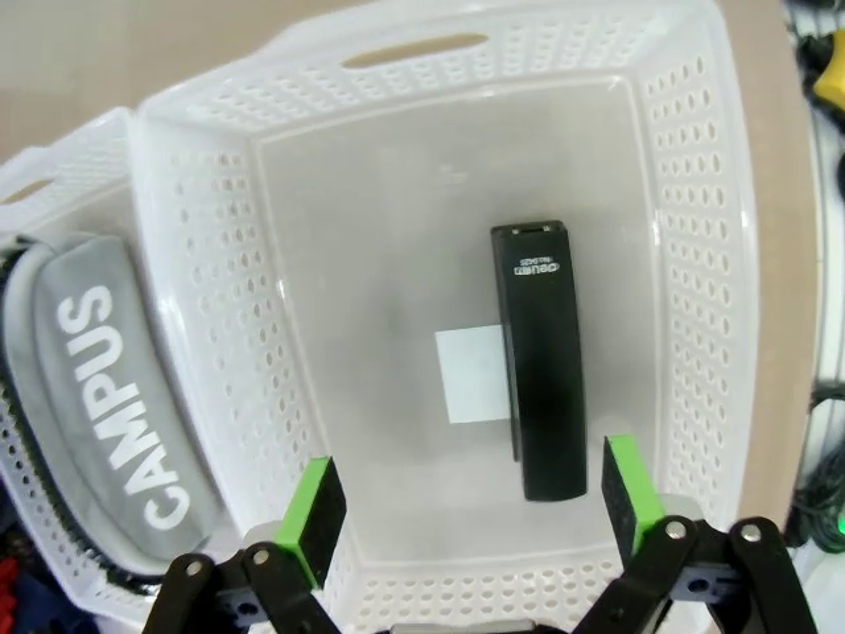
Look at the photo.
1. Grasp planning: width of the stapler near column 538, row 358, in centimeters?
It's about 3.0 cm across.
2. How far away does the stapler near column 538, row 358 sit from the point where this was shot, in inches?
The stapler near column 538, row 358 sits about 7.1 in away.
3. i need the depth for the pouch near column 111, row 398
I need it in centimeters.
Its depth is about 22.1 cm.
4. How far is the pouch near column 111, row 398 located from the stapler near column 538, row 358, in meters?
About 0.219 m apart.
